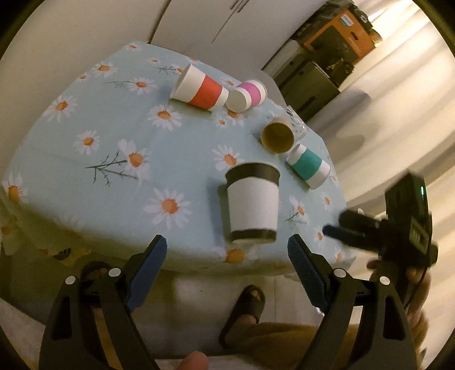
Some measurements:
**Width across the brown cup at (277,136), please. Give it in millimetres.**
69 mm, roughly.

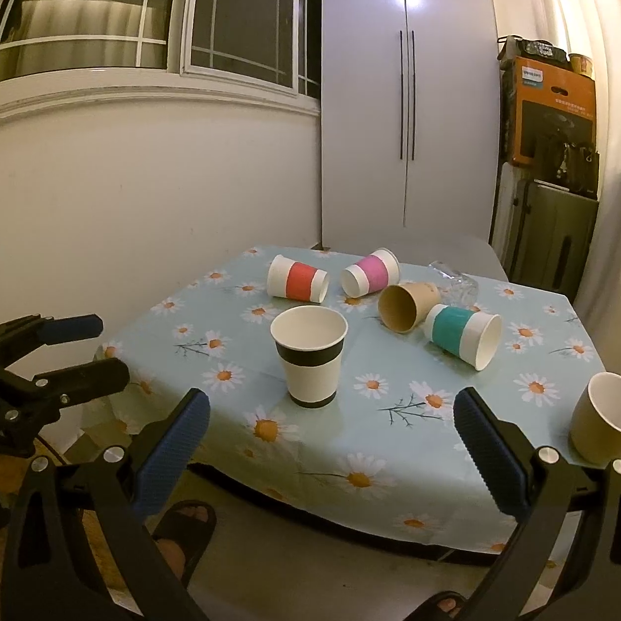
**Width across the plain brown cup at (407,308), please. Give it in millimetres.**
91 mm, roughly.

